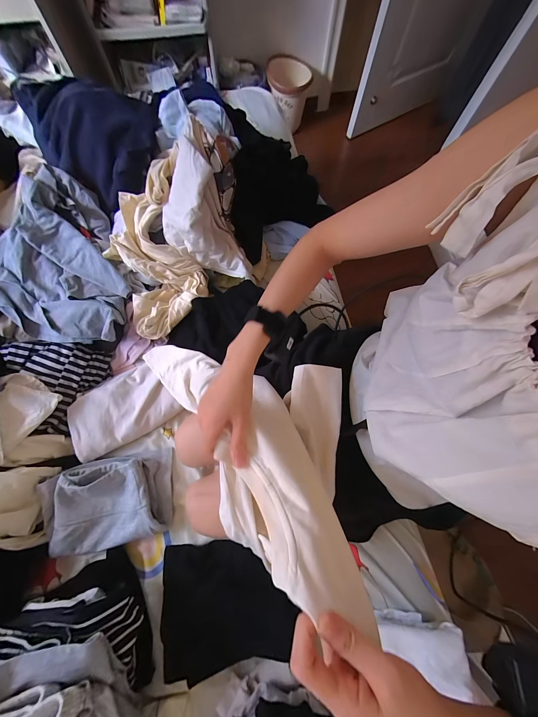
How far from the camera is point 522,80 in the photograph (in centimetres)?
91.9

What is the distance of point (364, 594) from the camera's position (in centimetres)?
24.3

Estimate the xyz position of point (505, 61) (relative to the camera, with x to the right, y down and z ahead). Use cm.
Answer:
(87.0, -109.2, 93.7)

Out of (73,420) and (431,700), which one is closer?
(431,700)

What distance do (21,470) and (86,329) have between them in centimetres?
27.9

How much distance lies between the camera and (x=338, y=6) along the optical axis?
1410 mm

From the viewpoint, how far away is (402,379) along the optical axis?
344mm

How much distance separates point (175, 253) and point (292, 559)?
57.9cm

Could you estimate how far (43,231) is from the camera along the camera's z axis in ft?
1.851

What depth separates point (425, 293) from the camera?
10.46 inches

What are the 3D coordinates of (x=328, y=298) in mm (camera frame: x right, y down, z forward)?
(155, -155, 660)

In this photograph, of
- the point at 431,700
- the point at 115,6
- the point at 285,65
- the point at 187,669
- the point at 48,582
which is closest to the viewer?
the point at 431,700

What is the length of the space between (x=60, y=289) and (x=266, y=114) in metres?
0.909

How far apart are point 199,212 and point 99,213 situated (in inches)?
11.09

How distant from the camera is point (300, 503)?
10.71 inches

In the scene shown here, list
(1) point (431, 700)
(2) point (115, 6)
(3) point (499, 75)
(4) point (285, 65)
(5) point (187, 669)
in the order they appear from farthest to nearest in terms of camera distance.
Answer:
(4) point (285, 65)
(2) point (115, 6)
(3) point (499, 75)
(5) point (187, 669)
(1) point (431, 700)

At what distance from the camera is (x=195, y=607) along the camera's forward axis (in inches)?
16.23

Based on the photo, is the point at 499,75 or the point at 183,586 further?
the point at 499,75

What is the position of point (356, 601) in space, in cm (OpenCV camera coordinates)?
(7.8, 21.7, 22.8)

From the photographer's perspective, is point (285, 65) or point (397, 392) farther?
point (285, 65)

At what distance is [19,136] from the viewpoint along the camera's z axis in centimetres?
66.4

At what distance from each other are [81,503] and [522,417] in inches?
25.87

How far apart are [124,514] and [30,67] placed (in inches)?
70.60
